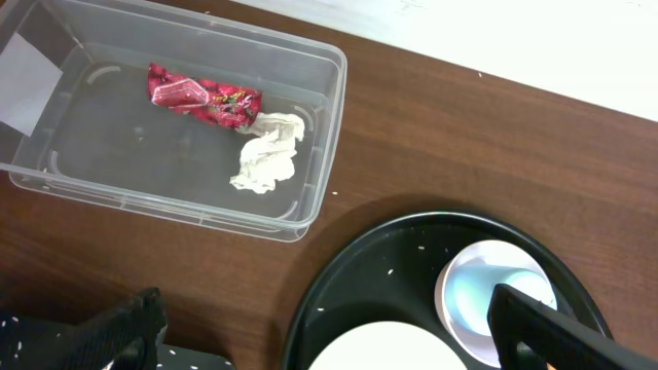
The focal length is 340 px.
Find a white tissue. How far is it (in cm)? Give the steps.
Position in the image: (268, 152)
Edge pixels: (260, 194), (274, 114)
Apparent span = sqrt((274 - 260)^2 + (194 - 114)^2) = 81 px
Actual span ≈ 9.3 cm
Distance from the camera = focal length * actual span / apparent span = 340 * 9.3 / 81 = 39.0 cm
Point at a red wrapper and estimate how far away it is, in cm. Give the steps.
Position in the image: (224, 104)
Edge pixels: (148, 85), (257, 113)
Apparent span = sqrt((257 - 148)^2 + (113 - 85)^2) = 113 px
Actual span ≈ 13.3 cm
Distance from the camera = focal length * actual span / apparent span = 340 * 13.3 / 113 = 40.0 cm
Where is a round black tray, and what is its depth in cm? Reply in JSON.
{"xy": [373, 286], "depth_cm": 36.6}
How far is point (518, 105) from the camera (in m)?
0.472
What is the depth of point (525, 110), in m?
0.471
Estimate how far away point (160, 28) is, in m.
0.354
